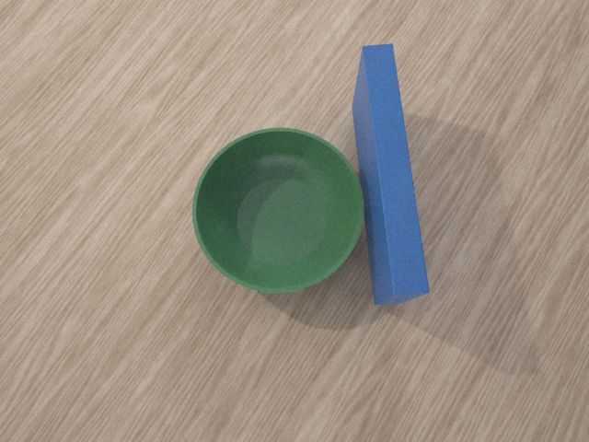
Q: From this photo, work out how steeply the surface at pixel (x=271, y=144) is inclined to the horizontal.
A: approximately 70 degrees
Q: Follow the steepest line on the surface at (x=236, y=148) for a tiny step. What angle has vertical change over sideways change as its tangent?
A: approximately 82 degrees
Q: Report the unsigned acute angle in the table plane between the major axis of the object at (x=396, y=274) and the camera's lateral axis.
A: approximately 86 degrees
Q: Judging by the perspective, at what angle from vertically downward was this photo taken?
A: approximately 15 degrees
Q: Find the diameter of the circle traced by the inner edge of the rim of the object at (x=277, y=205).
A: approximately 11.1 centimeters
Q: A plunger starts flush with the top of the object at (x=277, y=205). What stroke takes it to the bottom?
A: approximately 3.7 centimeters
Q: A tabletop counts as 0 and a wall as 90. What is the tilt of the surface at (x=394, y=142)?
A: approximately 0 degrees
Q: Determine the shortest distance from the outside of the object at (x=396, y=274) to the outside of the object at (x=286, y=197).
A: approximately 0.5 centimeters
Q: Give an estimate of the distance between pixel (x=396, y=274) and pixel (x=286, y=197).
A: approximately 12.1 centimeters
